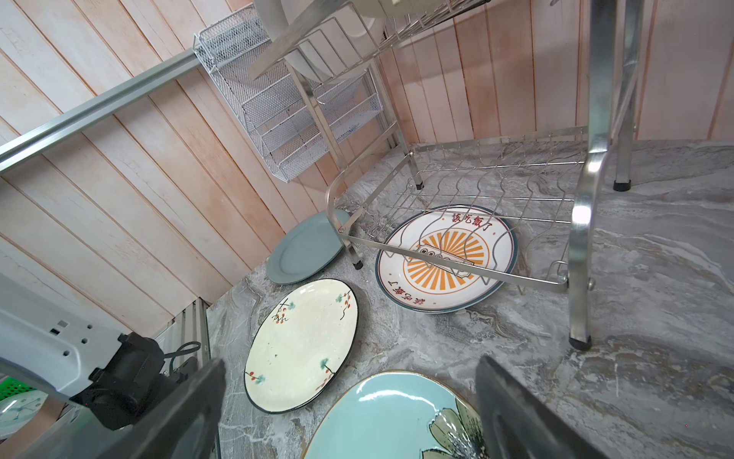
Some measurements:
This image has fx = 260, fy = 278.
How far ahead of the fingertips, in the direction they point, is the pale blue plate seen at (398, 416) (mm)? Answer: 94
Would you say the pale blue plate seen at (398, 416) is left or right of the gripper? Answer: right
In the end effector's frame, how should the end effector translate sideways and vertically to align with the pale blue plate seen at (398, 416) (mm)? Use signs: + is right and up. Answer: 48, -197
